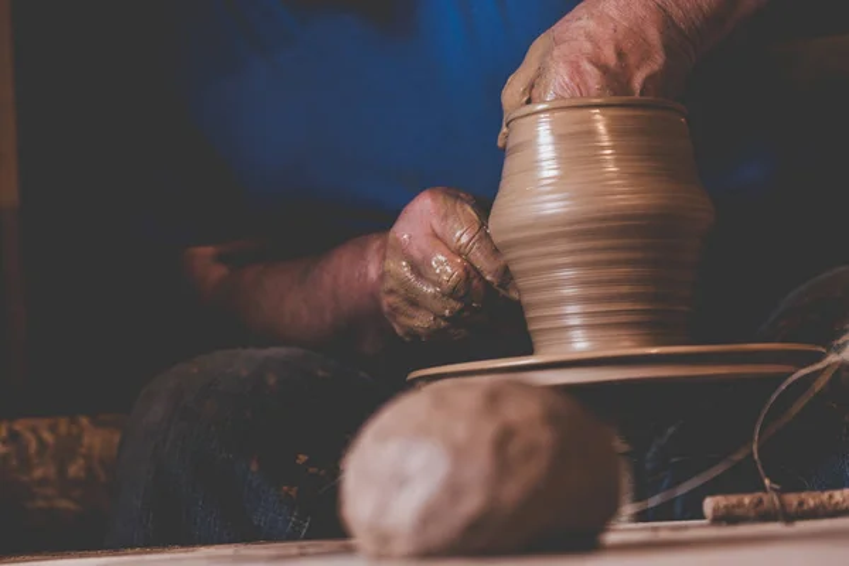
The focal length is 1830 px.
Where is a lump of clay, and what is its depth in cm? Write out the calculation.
Pixel: (478, 473)
Edge pixels: (343, 484), (617, 459)
Size in the image = √((617 - 343)² + (484 - 459)²) = 275 px
True size ≈ 13.9 cm
Distance = focal length × true size / size in the image = 1830 × 13.9 / 275 = 92.5 cm
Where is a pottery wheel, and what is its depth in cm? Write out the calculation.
Pixel: (637, 364)
Edge pixels: (408, 378), (824, 353)
Size in the image = √((824 - 408)² + (378 - 353)²) = 417 px
True size ≈ 27.5 cm
Distance = focal length × true size / size in the image = 1830 × 27.5 / 417 = 120.7 cm
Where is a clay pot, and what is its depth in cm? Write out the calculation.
Pixel: (600, 222)
Edge pixels: (592, 101), (611, 347)
Size in the image = √((611 - 592)² + (347 - 101)²) = 247 px
True size ≈ 18.3 cm
Distance = focal length × true size / size in the image = 1830 × 18.3 / 247 = 135.6 cm
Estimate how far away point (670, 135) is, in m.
1.36
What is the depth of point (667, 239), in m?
1.35
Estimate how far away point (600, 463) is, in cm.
94.9
